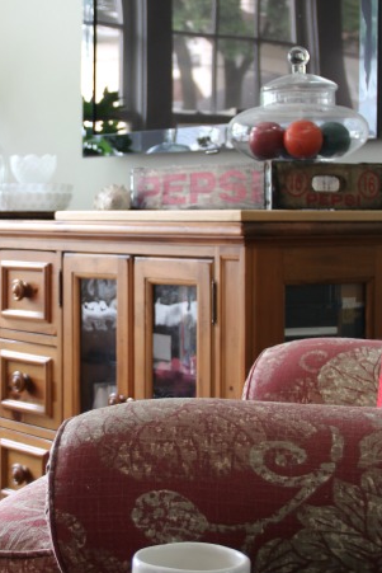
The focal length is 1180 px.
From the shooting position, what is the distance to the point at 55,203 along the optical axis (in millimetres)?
3283

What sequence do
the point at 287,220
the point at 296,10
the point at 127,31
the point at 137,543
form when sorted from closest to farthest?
the point at 137,543
the point at 287,220
the point at 296,10
the point at 127,31

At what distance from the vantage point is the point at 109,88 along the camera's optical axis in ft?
10.6

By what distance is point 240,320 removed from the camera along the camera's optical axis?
2138 mm

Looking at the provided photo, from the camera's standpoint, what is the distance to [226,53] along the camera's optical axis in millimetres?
2811

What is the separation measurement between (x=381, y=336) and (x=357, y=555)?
1.42 metres

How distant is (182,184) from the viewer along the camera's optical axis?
99.2 inches

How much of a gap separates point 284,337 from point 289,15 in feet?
2.74

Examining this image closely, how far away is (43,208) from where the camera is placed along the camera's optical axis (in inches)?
129

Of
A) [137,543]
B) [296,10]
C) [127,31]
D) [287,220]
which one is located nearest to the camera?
[137,543]

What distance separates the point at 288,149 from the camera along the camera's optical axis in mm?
2278

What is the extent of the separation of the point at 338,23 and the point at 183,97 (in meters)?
0.53

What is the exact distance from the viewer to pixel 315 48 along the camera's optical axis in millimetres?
2602

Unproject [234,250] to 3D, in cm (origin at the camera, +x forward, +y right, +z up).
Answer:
(214, 8, 6)

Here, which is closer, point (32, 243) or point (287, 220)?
point (287, 220)

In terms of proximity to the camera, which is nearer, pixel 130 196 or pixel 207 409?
pixel 207 409

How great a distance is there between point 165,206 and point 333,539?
165cm

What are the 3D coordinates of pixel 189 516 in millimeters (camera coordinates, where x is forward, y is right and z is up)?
(975, -1, -189)

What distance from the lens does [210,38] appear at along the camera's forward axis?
285 cm

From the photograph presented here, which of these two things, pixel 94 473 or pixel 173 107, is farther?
pixel 173 107

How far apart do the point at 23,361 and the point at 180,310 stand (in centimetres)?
60

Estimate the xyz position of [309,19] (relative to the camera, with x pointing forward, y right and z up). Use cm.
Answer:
(261, 26, 59)

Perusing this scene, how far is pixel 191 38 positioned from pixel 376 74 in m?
0.61
